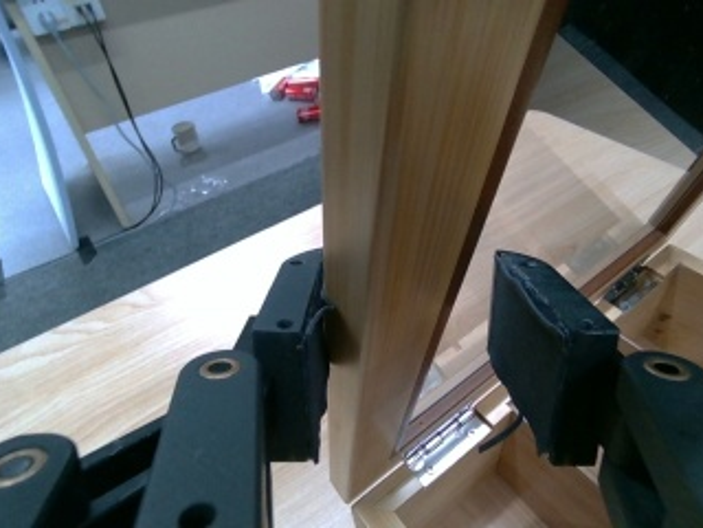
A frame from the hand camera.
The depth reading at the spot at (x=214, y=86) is 152.2cm.
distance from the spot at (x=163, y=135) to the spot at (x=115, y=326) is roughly 187.0cm
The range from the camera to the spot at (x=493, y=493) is 24.2cm.
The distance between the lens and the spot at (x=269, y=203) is 160.4cm.
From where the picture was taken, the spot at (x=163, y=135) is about 203.1cm away.
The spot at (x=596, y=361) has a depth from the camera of 7.1cm.
